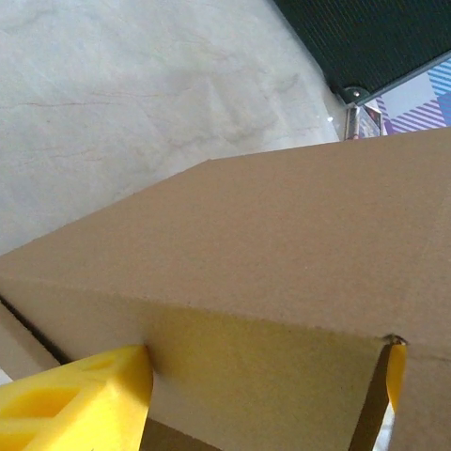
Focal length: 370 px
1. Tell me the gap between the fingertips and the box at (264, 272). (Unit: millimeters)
about 27 mm
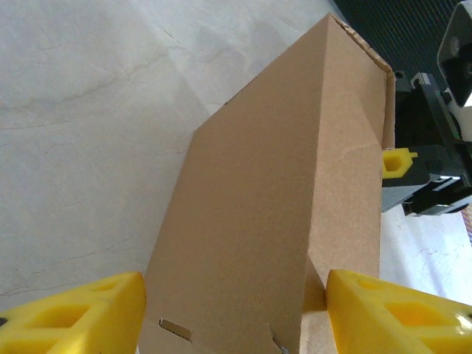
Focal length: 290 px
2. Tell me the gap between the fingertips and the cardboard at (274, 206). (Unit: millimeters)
about 37 mm
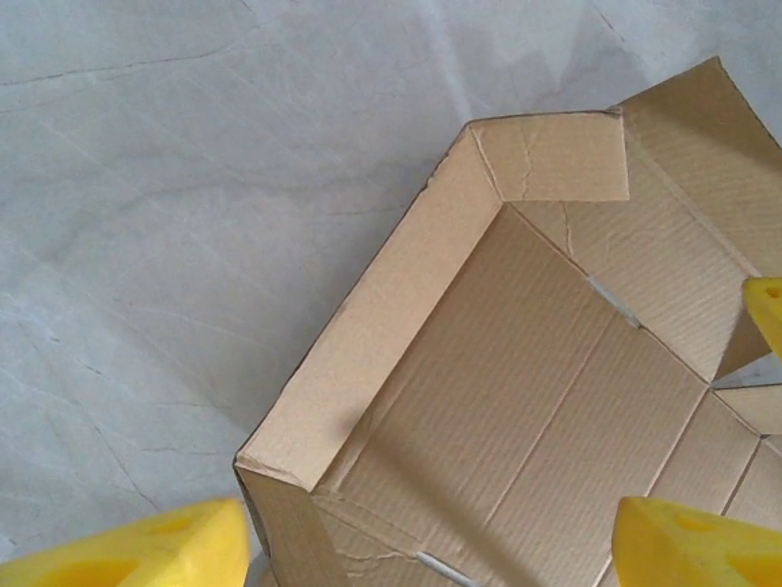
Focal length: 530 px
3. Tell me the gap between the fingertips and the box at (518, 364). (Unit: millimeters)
about 154 mm
